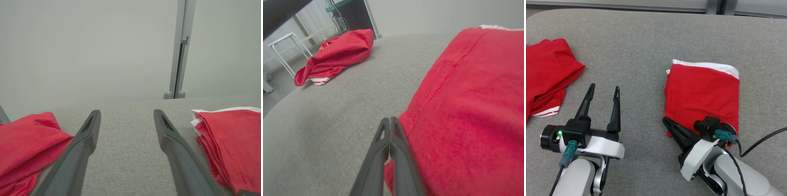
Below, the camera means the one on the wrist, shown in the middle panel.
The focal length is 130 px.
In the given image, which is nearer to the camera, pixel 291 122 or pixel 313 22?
pixel 291 122

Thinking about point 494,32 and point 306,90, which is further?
point 306,90

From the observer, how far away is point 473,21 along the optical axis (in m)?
0.550

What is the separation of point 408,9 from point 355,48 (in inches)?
22.85

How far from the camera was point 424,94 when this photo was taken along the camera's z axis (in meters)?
0.102

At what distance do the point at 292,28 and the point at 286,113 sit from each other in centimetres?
221.9

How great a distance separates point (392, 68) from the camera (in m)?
0.235

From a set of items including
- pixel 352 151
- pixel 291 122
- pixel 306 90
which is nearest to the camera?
pixel 352 151

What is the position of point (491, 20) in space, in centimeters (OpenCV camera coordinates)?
(35.2, -27.8, 50.5)

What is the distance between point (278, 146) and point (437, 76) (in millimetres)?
253

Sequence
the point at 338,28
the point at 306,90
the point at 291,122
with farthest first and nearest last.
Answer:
the point at 338,28
the point at 306,90
the point at 291,122

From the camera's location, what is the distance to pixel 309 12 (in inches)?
76.89

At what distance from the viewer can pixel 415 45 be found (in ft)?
0.964

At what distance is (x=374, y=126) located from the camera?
0.146 meters

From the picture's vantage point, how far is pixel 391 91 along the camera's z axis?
18.4cm

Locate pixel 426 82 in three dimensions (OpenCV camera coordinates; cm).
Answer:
(2.5, -1.2, 10.6)

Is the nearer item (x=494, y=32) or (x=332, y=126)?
(x=494, y=32)

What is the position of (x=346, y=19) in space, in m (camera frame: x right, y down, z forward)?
(-0.562, -0.930, 1.627)

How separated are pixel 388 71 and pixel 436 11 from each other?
558mm

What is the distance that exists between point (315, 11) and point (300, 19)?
10.19 inches

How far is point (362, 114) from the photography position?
0.168 m

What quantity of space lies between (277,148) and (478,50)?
28.5 cm

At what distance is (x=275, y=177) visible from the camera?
15.0 centimetres
